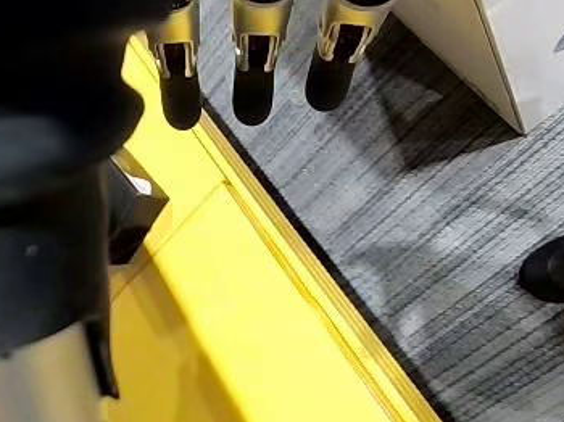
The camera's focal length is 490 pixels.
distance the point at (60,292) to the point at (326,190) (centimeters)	61.3
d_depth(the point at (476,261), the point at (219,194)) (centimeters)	14.9
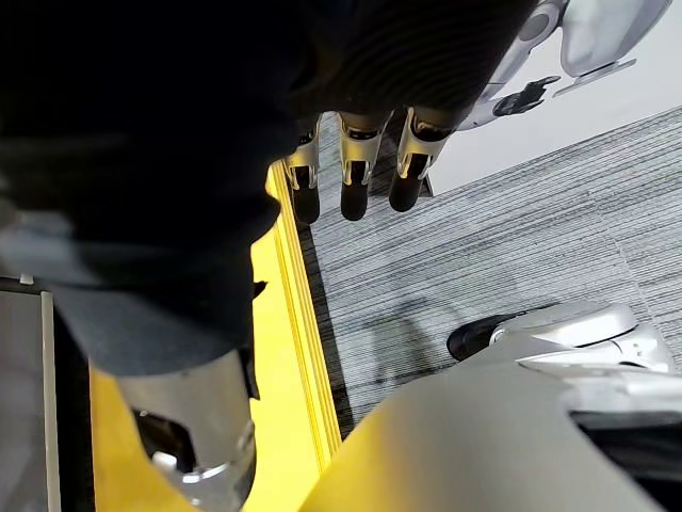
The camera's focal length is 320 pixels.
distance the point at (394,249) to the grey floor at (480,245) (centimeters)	15.4
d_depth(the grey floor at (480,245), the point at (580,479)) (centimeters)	50.9
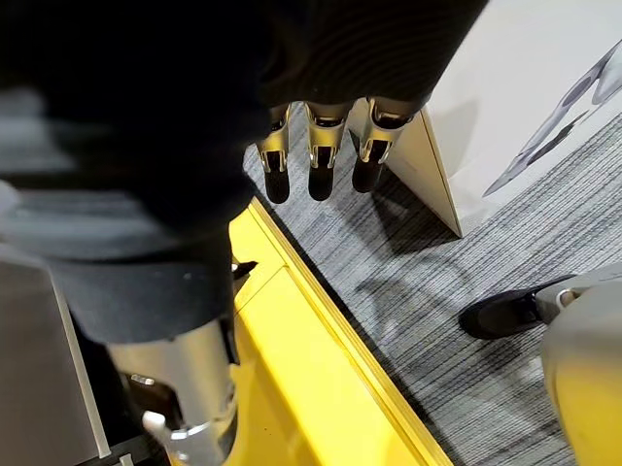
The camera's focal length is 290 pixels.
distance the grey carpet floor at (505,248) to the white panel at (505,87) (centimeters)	38.9
